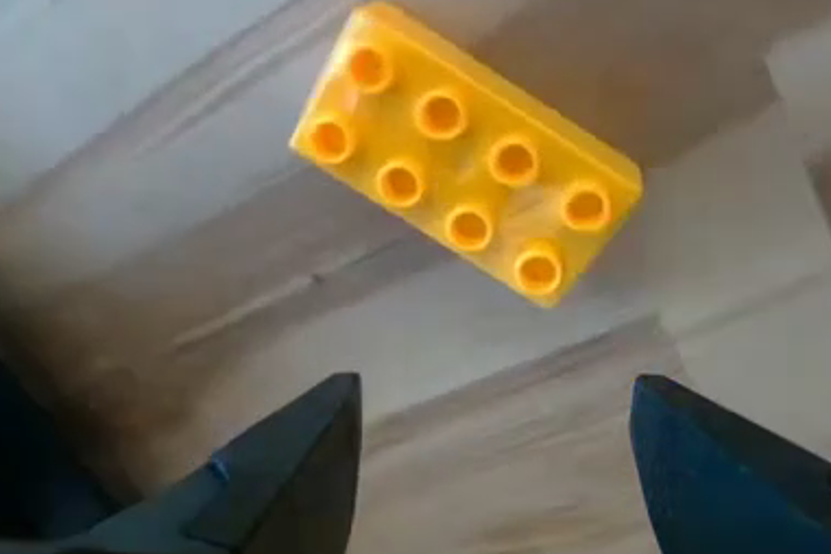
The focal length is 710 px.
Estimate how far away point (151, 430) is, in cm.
21.4
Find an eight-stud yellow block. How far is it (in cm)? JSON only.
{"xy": [426, 131], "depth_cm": 13.2}
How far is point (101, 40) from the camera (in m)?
0.163
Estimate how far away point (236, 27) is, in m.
0.155
